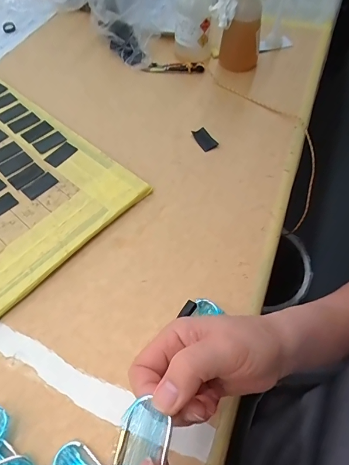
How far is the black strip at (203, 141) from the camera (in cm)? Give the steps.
Opposite edges: (192, 130), (210, 150)
Physical span ≈ 3.8 cm
Apparent span = √((210 - 192)² + (150 - 130)²) = 27 px
Focal length ≈ 340 px
Depth = focal length · physical span / apparent span = 340 · 3.8 / 27 = 47.9 cm
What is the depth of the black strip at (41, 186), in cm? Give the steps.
Opposite edges: (25, 195), (53, 176)
Physical span ≈ 4.3 cm
Apparent span = √((53 - 25)² + (195 - 176)²) = 34 px
Depth = focal length · physical span / apparent span = 340 · 4.3 / 34 = 43.0 cm
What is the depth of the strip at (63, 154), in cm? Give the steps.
Opposite edges: (49, 164), (72, 145)
Physical span ≈ 4.0 cm
Apparent span = √((72 - 49)² + (164 - 145)²) = 30 px
Depth = focal length · physical span / apparent span = 340 · 4.0 / 30 = 45.3 cm
